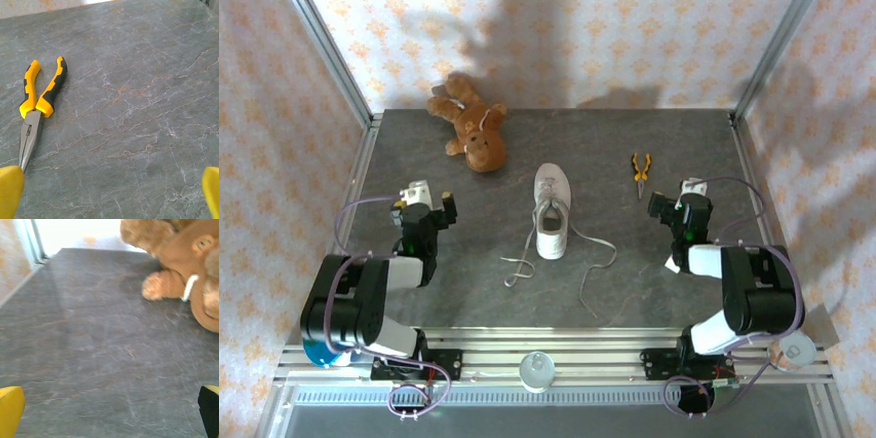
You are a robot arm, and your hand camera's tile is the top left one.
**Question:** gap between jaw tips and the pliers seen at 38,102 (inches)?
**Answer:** Roughly 5.5 inches.

